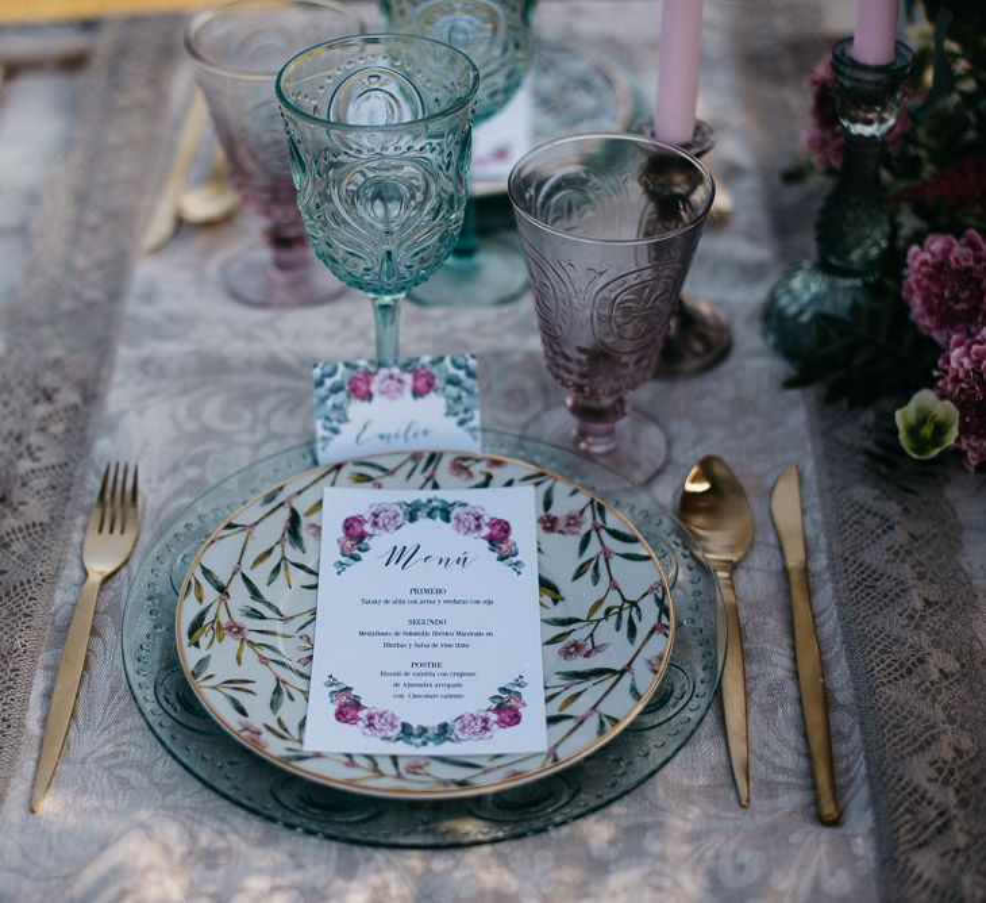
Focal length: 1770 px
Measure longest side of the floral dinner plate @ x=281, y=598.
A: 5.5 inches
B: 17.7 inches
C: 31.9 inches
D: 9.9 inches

D

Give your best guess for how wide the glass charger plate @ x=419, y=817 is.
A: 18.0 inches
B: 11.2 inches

B

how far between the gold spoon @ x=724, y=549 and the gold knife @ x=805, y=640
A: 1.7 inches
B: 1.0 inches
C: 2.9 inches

C

